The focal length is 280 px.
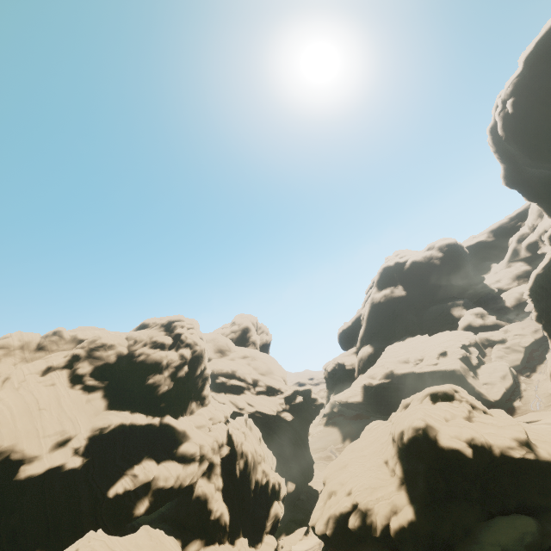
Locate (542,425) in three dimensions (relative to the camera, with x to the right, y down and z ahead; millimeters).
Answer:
(38691, 21744, 39875)

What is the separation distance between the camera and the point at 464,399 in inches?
1266

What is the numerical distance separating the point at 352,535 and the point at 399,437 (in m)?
11.7

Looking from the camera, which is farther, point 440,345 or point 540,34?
point 440,345

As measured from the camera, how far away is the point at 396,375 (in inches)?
2559

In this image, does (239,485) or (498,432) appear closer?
(498,432)

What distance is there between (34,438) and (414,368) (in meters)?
67.0

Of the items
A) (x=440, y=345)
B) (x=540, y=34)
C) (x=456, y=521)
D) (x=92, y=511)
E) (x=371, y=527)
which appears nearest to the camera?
(x=456, y=521)

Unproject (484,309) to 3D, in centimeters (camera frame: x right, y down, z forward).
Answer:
(5968, 972, 7875)

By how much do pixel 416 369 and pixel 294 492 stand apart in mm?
36165

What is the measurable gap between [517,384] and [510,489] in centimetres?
3763

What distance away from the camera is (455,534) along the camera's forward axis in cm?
2381

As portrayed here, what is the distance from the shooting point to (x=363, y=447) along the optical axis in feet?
129

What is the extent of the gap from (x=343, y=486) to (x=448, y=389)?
17209 millimetres

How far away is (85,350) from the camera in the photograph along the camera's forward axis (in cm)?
4172

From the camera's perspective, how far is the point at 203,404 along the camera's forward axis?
4338cm

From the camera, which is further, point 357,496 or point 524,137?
point 524,137

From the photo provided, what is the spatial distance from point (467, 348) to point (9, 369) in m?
84.9

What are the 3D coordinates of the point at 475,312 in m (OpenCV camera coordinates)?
(56.40, 10.55, 77.62)

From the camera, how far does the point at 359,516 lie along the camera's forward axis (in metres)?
27.9

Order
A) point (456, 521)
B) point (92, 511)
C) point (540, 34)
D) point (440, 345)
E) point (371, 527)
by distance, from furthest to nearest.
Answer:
point (440, 345), point (540, 34), point (92, 511), point (371, 527), point (456, 521)

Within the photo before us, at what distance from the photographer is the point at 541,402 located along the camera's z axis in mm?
46969

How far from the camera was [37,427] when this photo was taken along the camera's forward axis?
29438mm
